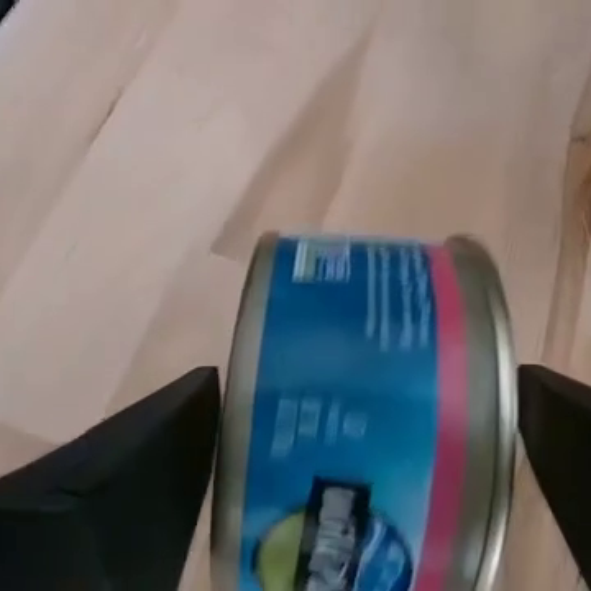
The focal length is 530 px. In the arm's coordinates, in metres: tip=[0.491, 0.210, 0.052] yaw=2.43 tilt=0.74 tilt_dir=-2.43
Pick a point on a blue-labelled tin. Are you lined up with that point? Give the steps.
Blue-labelled tin: at (368, 403)
Going straight down, the gripper lands at: (378, 387)
Error right in the image ≈ -0.006 m
Error up in the image ≈ -0.007 m
Image right, in the arm's axes = (cos(yaw), sin(yaw)) = (cos(2.43), sin(2.43)) = (-0.757, 0.653)
Image up, in the arm's axes = (-sin(yaw), cos(yaw)) = (-0.653, -0.757)
Move = error right × image right + error up × image up = -0.006 × (-0.757, 0.653) + (-0.007) × (-0.653, -0.757) = (0.009, 0.001) m
Goal = tip + move = (0.491, 0.210) + (0.009, 0.001) = (0.500, 0.211) m
Distance to move = √(0.009² + 0.001²) = 0.009 m
Lined up (within 0.02 m)? 0.009 < 0.02, so yes
